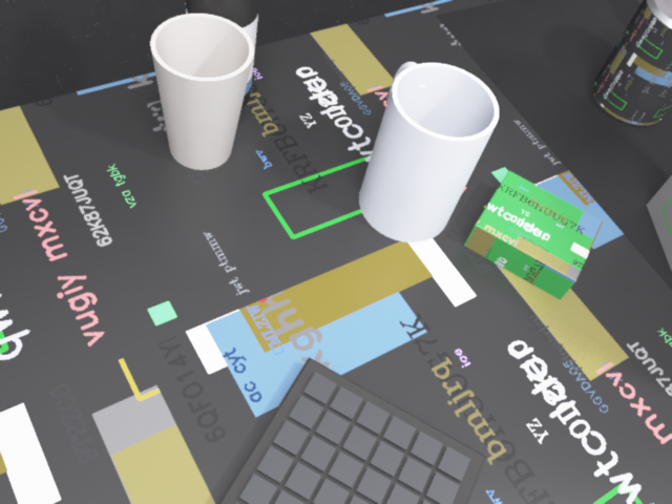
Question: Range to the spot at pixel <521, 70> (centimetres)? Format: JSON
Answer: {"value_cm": 69.6}

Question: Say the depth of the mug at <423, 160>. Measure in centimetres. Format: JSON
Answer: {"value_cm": 47.6}

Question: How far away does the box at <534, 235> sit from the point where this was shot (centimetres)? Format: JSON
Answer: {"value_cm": 53.8}

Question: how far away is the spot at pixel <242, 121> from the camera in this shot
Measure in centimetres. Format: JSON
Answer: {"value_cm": 59.4}

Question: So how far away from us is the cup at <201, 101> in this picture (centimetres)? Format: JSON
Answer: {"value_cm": 48.6}

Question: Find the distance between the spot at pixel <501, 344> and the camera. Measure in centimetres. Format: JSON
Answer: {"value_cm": 51.1}

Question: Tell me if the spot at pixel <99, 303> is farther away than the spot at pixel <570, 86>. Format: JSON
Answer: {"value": false}

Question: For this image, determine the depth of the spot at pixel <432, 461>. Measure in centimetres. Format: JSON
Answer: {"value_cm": 43.4}

